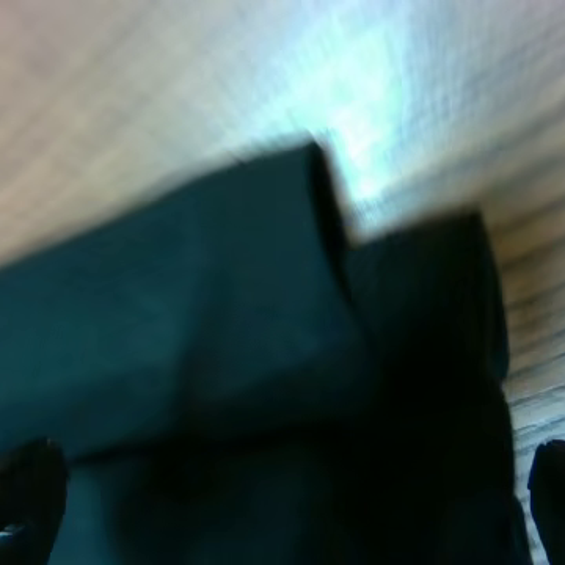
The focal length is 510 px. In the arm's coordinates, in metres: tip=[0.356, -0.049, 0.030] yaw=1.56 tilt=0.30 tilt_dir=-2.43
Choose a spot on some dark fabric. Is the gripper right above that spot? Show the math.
Dark fabric: at (255, 368)
Spot straight below the gripper: (327, 383)
Error right in the picture ≈ -0.020 m
Error up in the picture ≈ 0.003 m
Picture right, in the arm's axes = (cos(yaw), sin(yaw)) = (cos(1.56), sin(1.56)) = (0.011, 1.000)
Picture up, in the arm's axes = (-sin(yaw), cos(yaw)) = (-1.000, 0.011)
Move = error right × picture right + error up × picture up = -0.020 × (0.011, 1.000) + 0.003 × (-1.000, 0.011) = (-0.003, -0.020) m
Goal = tip + move = (0.356, -0.049) + (-0.003, -0.020) = (0.353, -0.069) m
Length of the move = √((-0.003)² + (-0.020)²) = 0.02022 m
Lined up (within 0.02 m)? 0.02022 ≥ 0.02, so no
